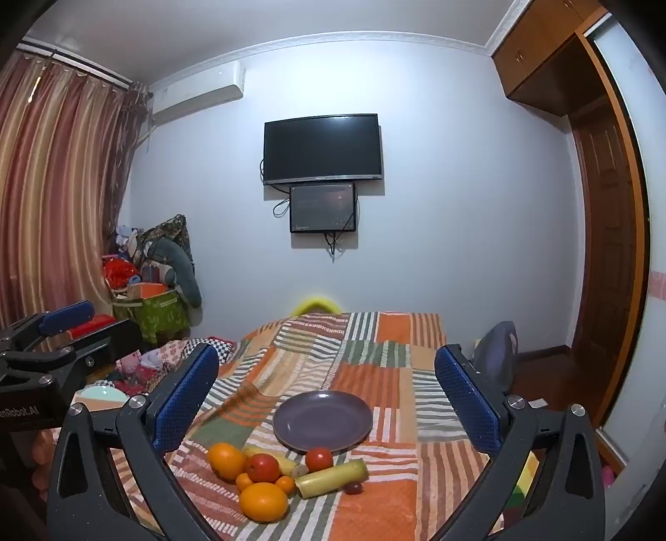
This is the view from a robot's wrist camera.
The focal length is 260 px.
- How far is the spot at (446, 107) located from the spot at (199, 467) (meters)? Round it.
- ~2.06 m
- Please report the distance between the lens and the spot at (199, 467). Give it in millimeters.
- ~295 mm
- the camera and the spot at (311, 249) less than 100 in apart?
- Yes
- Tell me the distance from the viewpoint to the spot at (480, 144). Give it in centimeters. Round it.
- ~134 cm
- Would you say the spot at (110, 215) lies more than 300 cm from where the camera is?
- No
